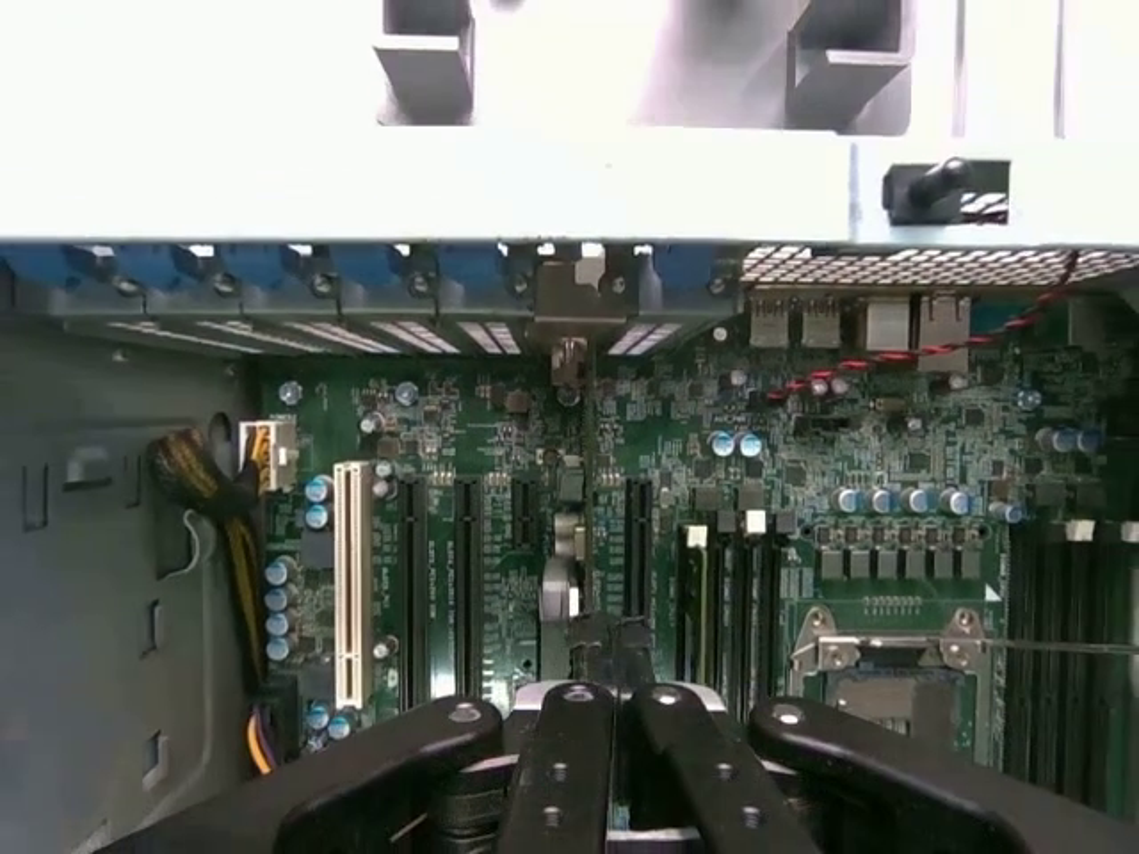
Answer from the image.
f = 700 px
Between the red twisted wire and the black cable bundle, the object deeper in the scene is the red twisted wire.
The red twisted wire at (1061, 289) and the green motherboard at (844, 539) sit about 0.109 meters from each other.
